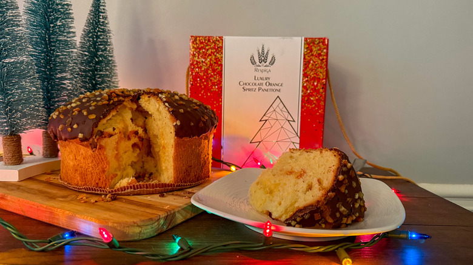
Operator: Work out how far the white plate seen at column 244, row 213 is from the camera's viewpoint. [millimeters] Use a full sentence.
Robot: The white plate seen at column 244, row 213 appears at a camera distance of 419 mm.
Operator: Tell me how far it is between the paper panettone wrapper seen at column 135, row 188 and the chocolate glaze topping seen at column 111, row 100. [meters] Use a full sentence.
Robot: The distance from the paper panettone wrapper seen at column 135, row 188 to the chocolate glaze topping seen at column 111, row 100 is 0.111 m.
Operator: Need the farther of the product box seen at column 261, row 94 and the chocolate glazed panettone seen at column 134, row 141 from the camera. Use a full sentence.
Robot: As for the product box seen at column 261, row 94 and the chocolate glazed panettone seen at column 134, row 141, the farther away is the product box.
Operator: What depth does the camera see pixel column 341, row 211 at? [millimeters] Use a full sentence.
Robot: From the lens, pixel column 341, row 211 is about 390 mm away.
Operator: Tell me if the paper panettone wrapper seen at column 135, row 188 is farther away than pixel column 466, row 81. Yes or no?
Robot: No.
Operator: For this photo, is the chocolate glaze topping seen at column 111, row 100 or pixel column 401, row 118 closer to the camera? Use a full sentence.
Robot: Checking the chocolate glaze topping seen at column 111, row 100 against pixel column 401, row 118, the one with less depth is the chocolate glaze topping seen at column 111, row 100.
